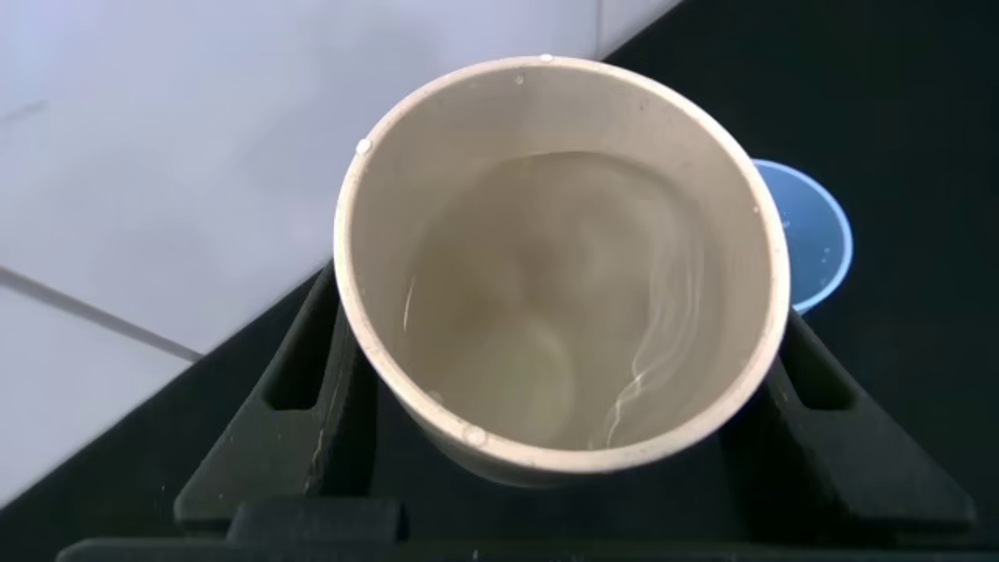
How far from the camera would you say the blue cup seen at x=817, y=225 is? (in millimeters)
223 mm, roughly.
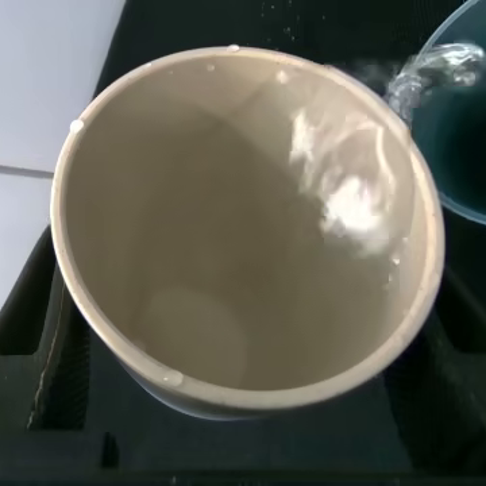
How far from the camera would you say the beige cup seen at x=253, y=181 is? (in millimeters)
122 mm, roughly.
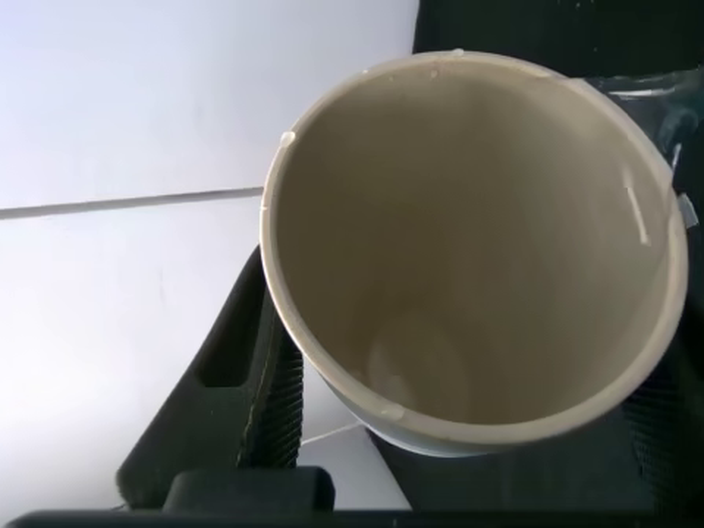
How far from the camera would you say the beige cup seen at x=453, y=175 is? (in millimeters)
120 mm, roughly.
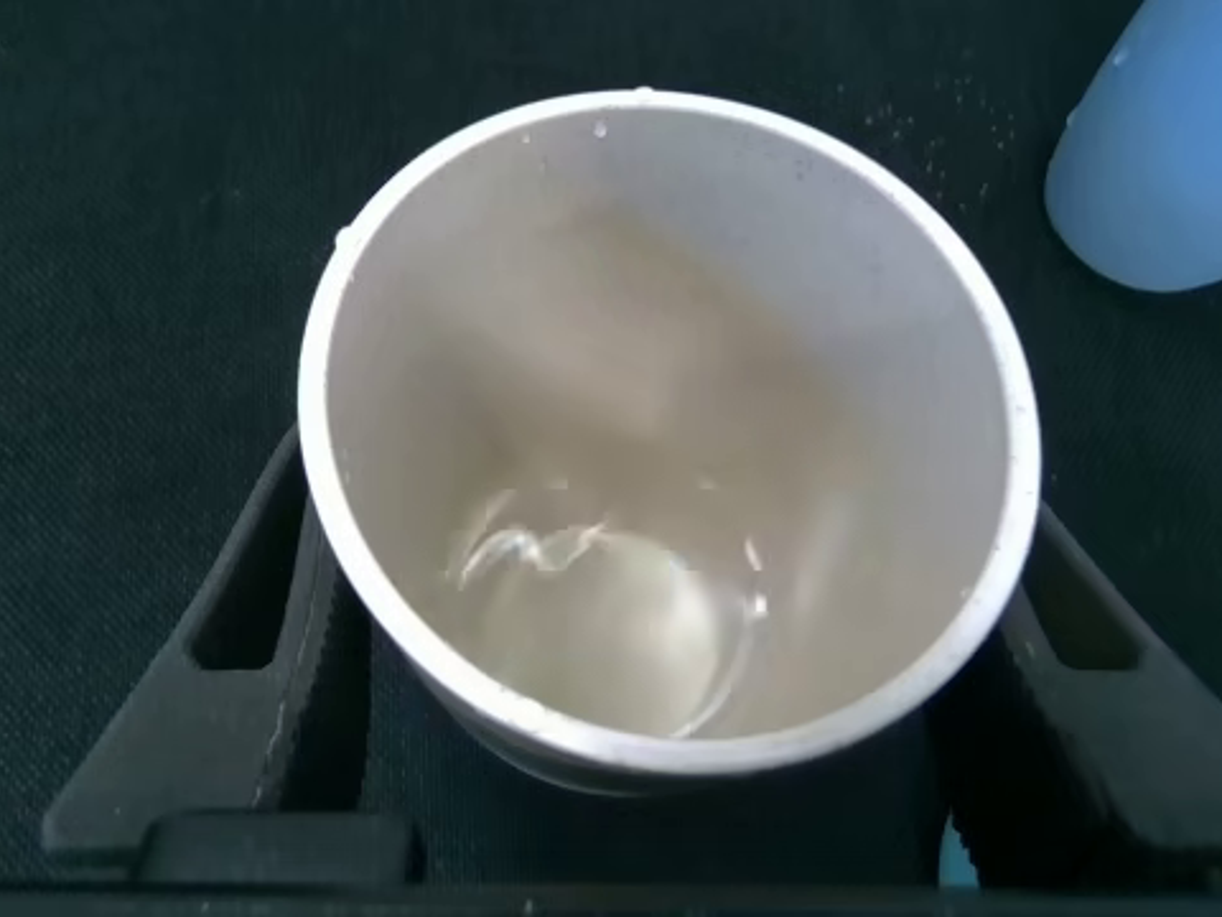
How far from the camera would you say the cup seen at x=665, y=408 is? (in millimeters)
137 mm, roughly.
